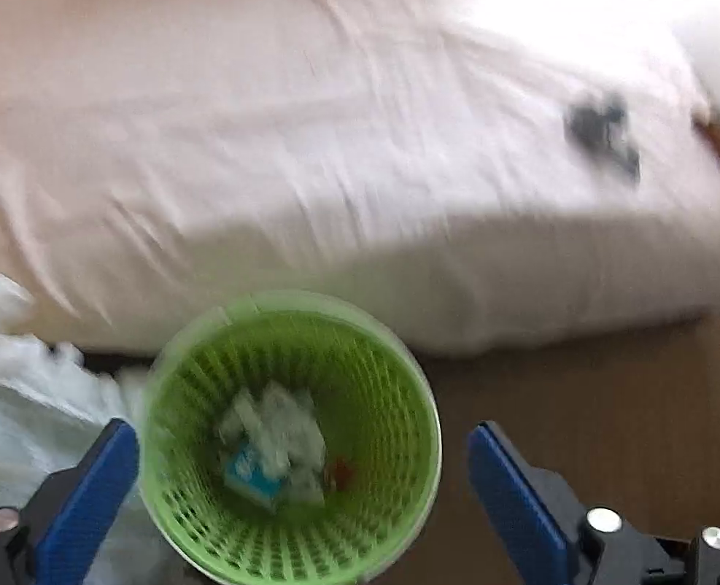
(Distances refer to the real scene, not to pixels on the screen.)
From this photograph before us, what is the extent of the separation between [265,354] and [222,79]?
14.43 inches

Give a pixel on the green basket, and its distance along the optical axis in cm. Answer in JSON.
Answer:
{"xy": [387, 378], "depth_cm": 43.0}

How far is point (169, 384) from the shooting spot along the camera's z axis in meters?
0.357

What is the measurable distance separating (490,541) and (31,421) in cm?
90.7

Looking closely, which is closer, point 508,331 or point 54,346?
point 54,346

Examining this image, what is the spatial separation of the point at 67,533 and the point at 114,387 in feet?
1.342

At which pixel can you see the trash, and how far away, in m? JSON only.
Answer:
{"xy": [274, 443], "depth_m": 0.503}

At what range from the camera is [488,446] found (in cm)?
10.7

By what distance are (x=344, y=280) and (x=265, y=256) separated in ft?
0.281

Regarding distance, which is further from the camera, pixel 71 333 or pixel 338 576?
pixel 71 333

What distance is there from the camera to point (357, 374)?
480mm

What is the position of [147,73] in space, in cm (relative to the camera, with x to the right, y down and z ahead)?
(-28.3, -31.0, 52.0)

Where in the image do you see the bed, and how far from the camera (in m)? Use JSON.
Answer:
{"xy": [281, 108], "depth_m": 0.528}

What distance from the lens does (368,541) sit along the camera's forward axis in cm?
37.6

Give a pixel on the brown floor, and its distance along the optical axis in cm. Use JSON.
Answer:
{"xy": [588, 385], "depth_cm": 99.2}

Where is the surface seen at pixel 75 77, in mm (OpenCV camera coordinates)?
(-395, -319, 498)

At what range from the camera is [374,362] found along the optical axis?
0.433 m

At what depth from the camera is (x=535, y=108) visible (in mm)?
626

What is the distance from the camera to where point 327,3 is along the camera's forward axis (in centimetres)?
64.8

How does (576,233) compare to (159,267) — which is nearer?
(159,267)

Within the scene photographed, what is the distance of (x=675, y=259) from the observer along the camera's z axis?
628mm
